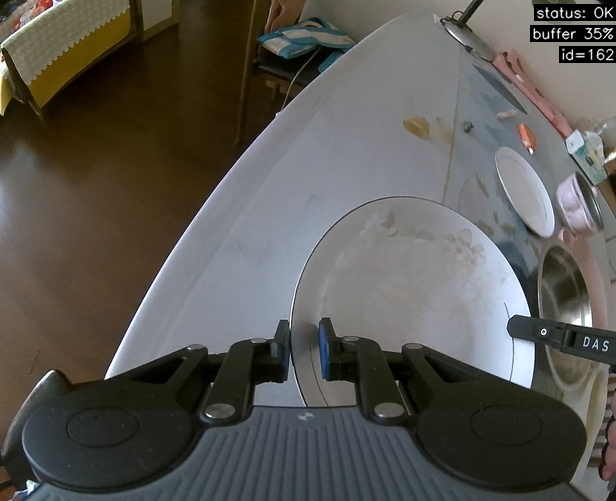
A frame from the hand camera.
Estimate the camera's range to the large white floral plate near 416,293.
7.6 inches

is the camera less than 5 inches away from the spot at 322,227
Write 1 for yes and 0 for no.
0

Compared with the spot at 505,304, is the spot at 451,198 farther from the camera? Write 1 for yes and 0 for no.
1

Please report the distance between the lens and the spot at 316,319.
6.4 inches

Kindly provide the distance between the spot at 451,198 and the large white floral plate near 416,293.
6.4 inches

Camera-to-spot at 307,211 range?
9.4 inches

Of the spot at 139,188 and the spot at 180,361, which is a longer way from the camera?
the spot at 139,188

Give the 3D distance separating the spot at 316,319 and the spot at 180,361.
3.6 inches

